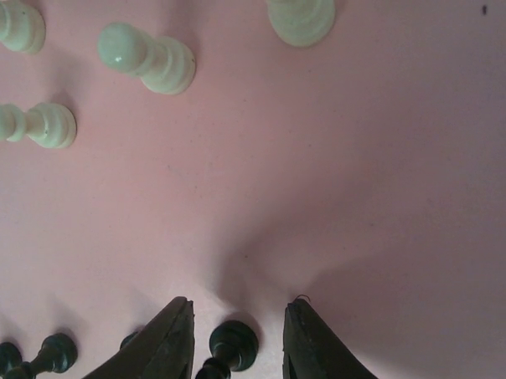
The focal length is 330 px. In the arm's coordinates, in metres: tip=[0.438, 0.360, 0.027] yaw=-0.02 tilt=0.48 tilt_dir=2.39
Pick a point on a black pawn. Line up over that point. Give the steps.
Black pawn: at (233, 340)
Going straight down, the gripper lands at: (249, 307)
Error right in the picture ~ -0.003 m
Error up in the picture ~ -0.008 m
Picture right, in the arm's axes = (cos(yaw), sin(yaw)) = (cos(-0.02), sin(-0.02)) = (1.000, -0.020)
Picture up, in the arm's axes = (-sin(yaw), cos(yaw)) = (0.020, 1.000)
Move = error right * picture right + error up * picture up = -0.003 * (1.000, -0.020) + (-0.008) * (0.020, 1.000) = (-0.003, -0.008) m
Target = tip + move = (0.438, 0.360) + (-0.003, -0.008) = (0.435, 0.352) m
Distance to move = sqrt((-0.003)**2 + (-0.008)**2) = 0.009 m
Lined up before the move (within 0.02 m)? 0.009 < 0.02, so yes
